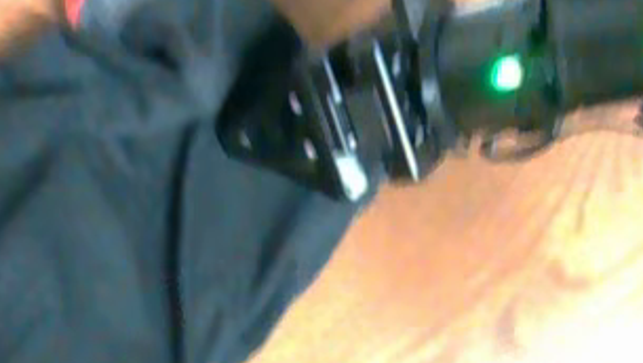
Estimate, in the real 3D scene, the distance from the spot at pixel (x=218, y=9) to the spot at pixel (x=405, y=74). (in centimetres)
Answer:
11
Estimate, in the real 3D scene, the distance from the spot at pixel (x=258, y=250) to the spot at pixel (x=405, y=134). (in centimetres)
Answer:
10
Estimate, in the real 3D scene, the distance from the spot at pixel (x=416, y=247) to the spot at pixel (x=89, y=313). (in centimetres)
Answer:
21
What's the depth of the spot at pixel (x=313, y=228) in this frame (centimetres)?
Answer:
36
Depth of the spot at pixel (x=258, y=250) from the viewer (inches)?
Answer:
13
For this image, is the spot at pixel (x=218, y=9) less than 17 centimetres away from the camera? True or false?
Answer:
false
